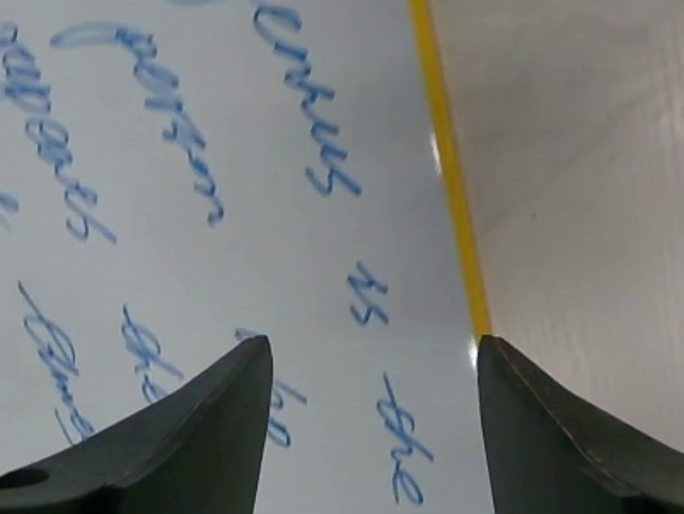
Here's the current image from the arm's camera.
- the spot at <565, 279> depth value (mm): 231
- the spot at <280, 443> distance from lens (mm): 290
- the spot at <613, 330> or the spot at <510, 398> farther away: spot at <613, 330>
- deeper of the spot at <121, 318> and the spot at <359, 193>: spot at <121, 318>
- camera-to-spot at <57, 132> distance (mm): 285
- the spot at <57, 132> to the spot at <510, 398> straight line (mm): 239
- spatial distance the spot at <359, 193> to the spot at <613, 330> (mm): 104
